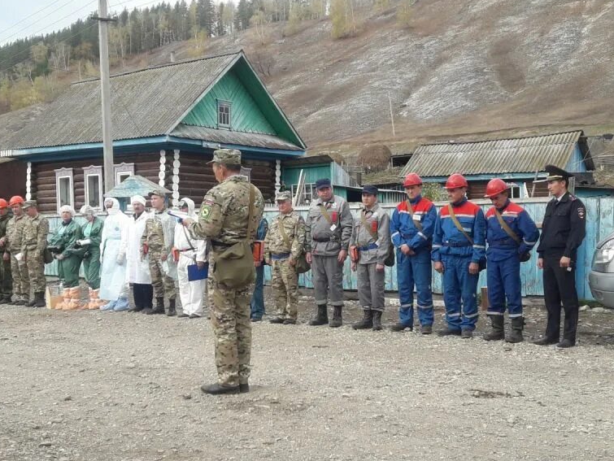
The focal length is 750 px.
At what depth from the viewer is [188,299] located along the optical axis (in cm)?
1200

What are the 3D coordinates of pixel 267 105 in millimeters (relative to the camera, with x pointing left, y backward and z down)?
(1383, -26003, -4335)

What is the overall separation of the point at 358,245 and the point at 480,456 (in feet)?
20.4

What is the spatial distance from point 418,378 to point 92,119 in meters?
20.1

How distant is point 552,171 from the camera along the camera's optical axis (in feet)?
30.7

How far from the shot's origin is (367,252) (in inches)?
423

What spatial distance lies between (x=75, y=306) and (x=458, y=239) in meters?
7.67

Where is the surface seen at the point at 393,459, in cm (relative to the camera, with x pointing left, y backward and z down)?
(-55, -474, 146)

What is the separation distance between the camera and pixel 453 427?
543 centimetres

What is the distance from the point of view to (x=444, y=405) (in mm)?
6056

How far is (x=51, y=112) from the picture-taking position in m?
26.6

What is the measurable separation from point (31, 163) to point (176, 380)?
68.9 feet

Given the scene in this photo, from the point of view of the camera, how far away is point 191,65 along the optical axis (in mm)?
25495

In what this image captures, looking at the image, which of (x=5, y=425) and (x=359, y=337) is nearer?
(x=5, y=425)

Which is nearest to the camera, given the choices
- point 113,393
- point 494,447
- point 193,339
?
point 494,447

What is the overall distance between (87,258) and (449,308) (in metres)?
7.53

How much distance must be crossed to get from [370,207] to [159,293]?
4120mm

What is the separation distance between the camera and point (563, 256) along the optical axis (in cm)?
901

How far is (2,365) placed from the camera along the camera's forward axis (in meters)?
8.25

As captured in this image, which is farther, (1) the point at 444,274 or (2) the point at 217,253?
(1) the point at 444,274

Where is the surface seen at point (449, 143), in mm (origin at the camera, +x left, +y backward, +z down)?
(-6608, -35021, -4039)

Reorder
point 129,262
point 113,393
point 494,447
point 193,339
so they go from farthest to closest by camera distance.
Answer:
point 129,262, point 193,339, point 113,393, point 494,447

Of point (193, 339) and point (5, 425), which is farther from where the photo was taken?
point (193, 339)
